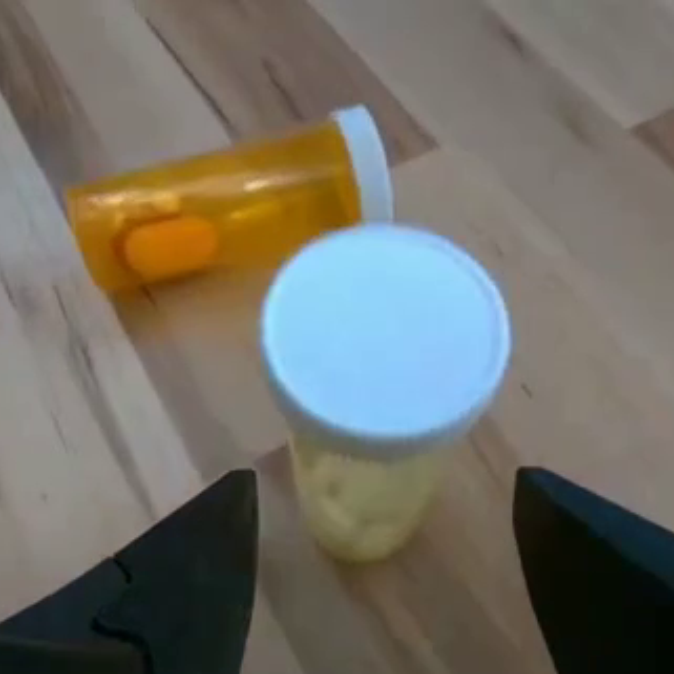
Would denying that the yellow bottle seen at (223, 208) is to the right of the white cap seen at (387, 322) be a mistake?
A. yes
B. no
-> B. no
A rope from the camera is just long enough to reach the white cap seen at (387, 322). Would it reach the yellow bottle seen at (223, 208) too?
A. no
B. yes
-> A. no
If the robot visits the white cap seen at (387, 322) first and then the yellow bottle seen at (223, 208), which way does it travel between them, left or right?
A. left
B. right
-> A. left
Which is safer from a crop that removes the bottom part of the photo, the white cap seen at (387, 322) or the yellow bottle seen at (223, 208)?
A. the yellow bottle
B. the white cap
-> A. the yellow bottle
